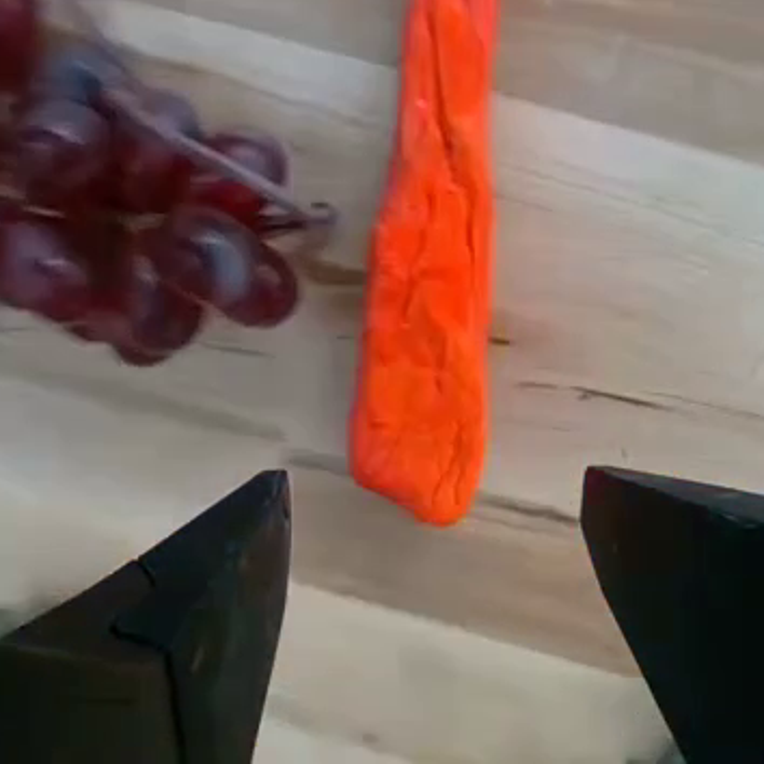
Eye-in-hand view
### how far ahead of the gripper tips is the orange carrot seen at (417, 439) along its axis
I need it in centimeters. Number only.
3.7

